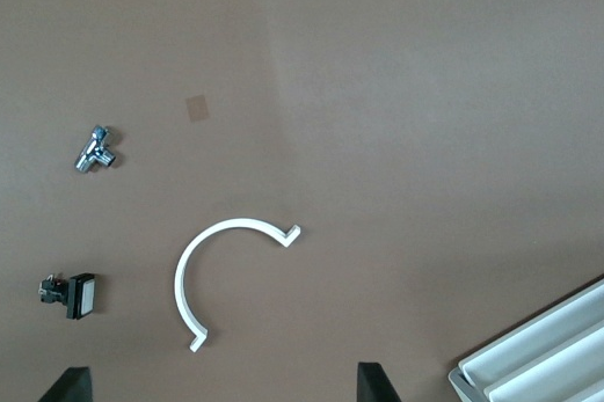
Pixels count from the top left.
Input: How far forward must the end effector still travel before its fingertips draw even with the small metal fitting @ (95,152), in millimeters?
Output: 380 mm
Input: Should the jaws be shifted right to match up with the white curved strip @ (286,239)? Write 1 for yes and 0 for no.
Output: 1
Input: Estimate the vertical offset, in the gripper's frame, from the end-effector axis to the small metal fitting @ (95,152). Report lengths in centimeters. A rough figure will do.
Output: 9 cm up
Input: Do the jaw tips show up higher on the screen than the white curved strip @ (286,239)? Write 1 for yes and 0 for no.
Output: 0
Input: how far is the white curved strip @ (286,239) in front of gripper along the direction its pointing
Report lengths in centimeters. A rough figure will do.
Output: 37 cm
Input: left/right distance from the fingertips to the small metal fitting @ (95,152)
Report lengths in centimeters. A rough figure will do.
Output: 18 cm left
